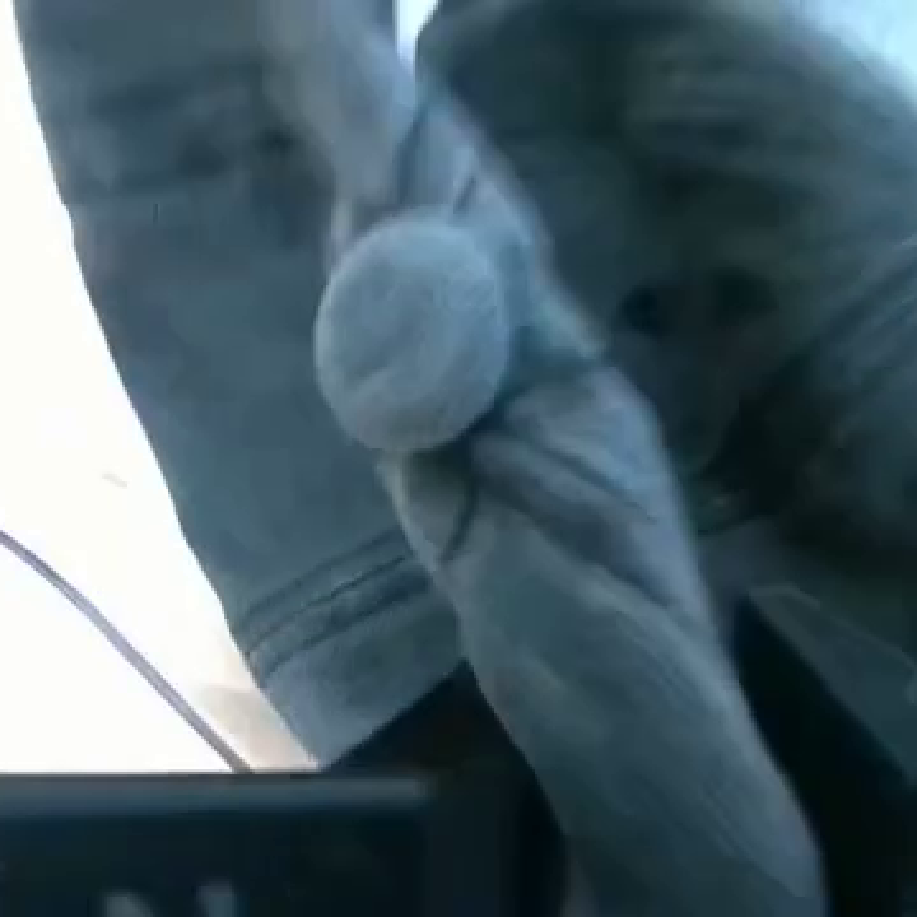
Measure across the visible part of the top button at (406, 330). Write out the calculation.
Actual size ≈ 1.7 cm
Edges: (316, 346), (507, 314)
Size in pixels = sqrt((507 - 316)^2 + (346 - 314)^2) = 194 px
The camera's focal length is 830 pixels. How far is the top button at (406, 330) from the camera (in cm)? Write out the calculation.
Depth = focal length * actual size / size in pixels = 830 * 1.7 / 194 = 7.3 cm
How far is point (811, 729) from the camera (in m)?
0.08
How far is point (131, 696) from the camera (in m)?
0.23
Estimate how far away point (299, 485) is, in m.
0.11
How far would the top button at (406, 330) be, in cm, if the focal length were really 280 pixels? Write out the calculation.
Depth = focal length * actual size / size in pixels = 280 * 1.7 / 194 = 2.5 cm
